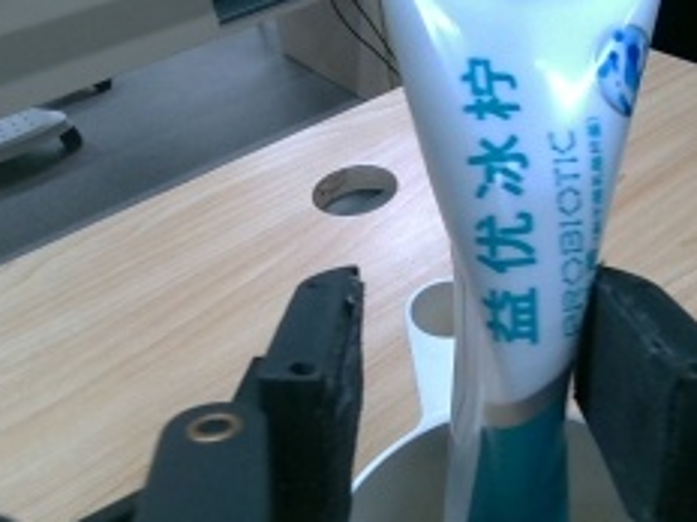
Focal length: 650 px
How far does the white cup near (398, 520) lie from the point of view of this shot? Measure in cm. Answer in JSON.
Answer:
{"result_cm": 13}
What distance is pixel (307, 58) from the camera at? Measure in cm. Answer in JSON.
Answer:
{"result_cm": 193}
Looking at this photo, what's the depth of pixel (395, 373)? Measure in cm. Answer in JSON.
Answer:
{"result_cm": 27}
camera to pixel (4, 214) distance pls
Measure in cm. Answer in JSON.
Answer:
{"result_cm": 162}
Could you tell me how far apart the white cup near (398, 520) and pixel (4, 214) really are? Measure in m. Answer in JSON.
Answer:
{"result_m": 1.71}
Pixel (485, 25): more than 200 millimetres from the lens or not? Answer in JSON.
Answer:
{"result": false}
